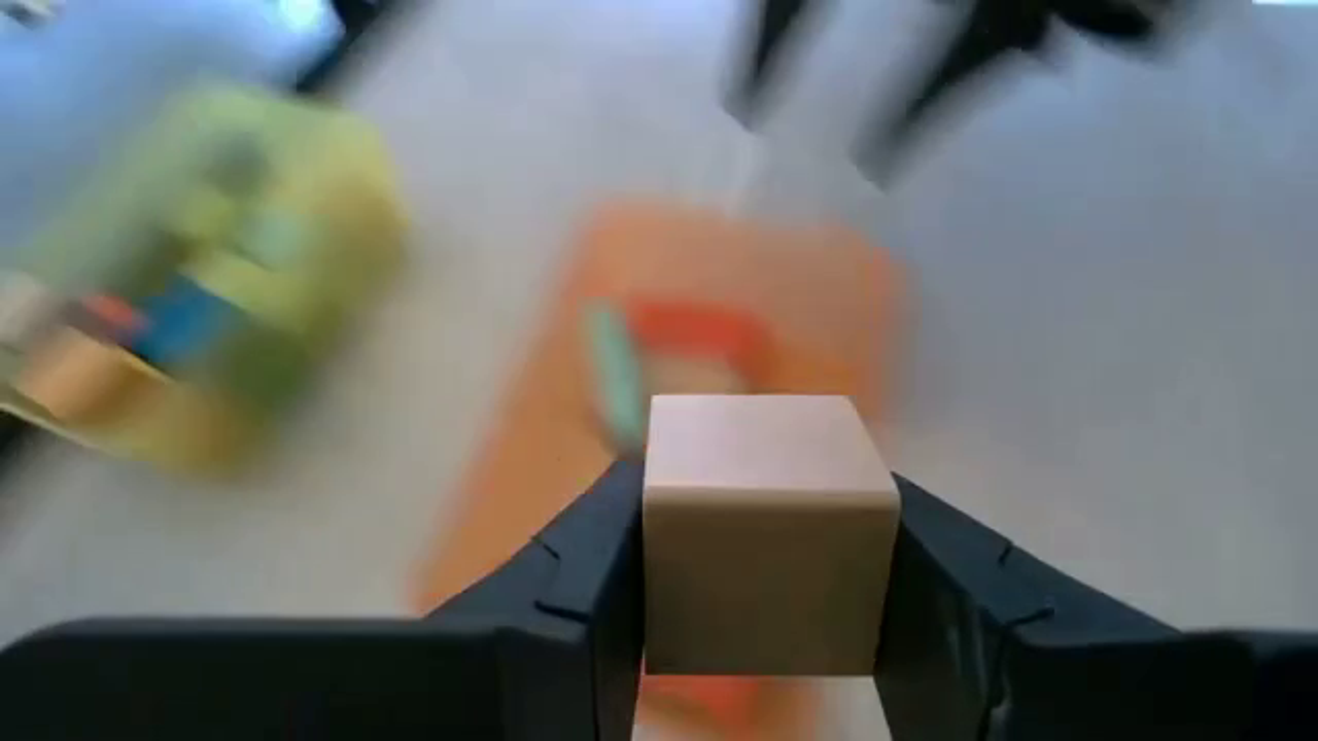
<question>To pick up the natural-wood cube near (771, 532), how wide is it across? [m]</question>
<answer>The natural-wood cube near (771, 532): about 0.030 metres.</answer>
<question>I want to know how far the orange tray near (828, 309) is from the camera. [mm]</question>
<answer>288 millimetres or so.</answer>
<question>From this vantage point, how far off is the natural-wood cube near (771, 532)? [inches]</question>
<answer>3.1 inches, roughly.</answer>
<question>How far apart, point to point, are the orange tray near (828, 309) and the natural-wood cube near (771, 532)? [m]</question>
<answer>It comes to 0.222 metres.</answer>
